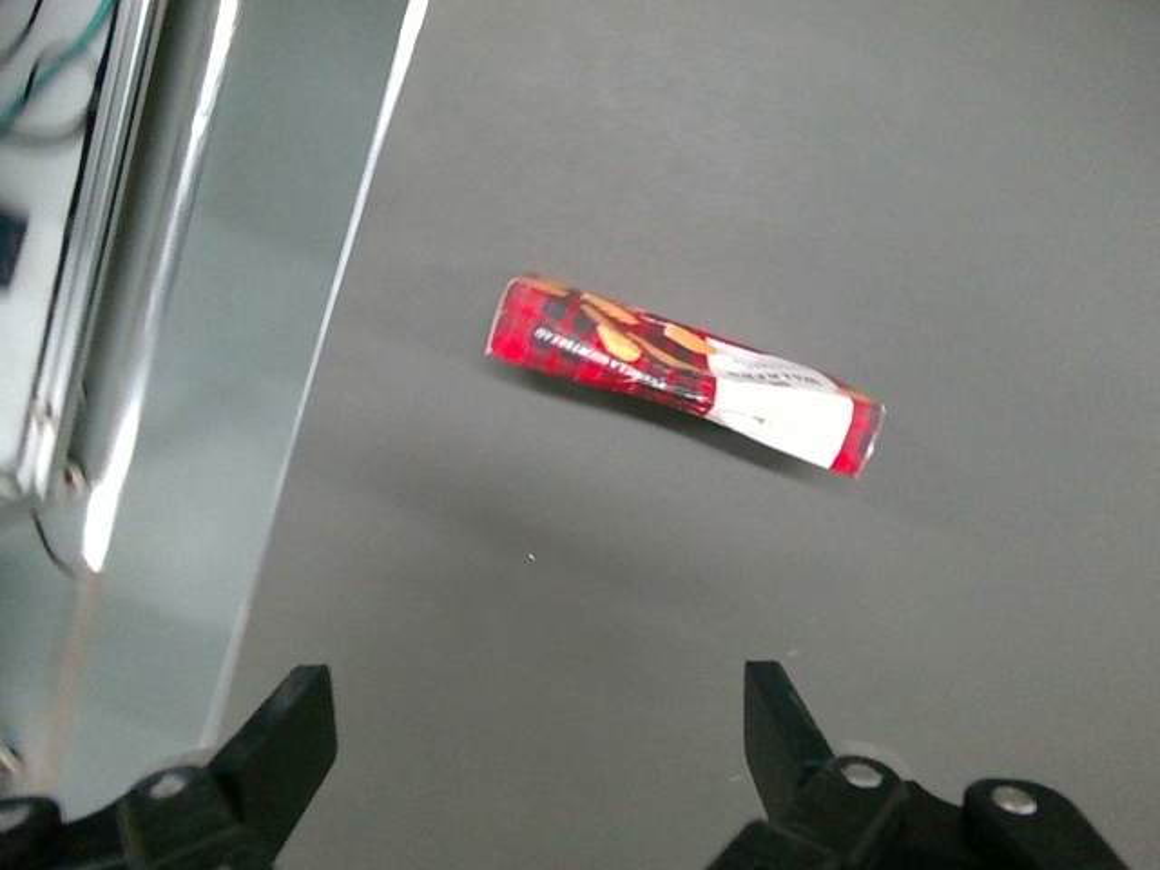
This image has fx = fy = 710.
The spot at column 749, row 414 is 11.2 centimetres above the table.
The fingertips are 32.5 centimetres off the table.
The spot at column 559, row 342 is 11.2 centimetres above the table.
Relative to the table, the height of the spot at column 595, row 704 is 0.0 centimetres.
